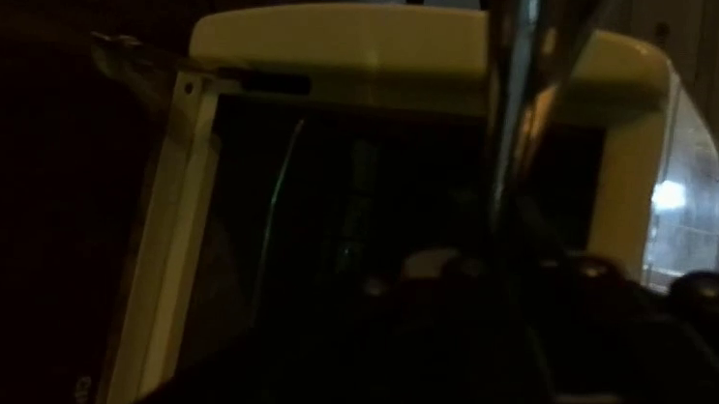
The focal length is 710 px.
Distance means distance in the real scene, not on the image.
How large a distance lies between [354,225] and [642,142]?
0.607 feet

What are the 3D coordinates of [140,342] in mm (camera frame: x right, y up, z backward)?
(-83, -53, -273)

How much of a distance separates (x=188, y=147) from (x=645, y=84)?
6.58 inches

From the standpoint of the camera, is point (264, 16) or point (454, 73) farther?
point (264, 16)

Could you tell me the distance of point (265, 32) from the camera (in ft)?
0.844

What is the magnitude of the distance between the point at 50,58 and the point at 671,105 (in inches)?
8.20

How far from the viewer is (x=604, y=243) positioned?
0.198 m

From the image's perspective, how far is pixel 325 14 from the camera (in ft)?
0.799

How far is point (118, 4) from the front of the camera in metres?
0.275

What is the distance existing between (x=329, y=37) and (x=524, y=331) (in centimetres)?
16.2

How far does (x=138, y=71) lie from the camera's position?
253mm

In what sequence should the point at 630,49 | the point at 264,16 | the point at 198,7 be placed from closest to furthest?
1. the point at 630,49
2. the point at 264,16
3. the point at 198,7

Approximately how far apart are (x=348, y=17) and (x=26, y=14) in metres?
0.113

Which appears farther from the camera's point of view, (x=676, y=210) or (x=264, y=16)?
(x=264, y=16)

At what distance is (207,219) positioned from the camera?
11.41 inches

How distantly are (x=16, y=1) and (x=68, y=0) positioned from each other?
2.0cm

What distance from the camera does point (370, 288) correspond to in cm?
11.9

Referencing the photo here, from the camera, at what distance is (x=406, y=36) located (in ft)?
0.741

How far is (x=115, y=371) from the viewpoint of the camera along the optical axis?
0.269 m

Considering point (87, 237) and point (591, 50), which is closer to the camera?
point (591, 50)

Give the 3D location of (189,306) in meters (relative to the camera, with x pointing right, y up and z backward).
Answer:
(-0.068, -0.042, -0.287)

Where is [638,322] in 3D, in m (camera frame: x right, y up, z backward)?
(0.040, -0.017, -0.104)

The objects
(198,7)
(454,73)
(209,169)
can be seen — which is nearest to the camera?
(454,73)
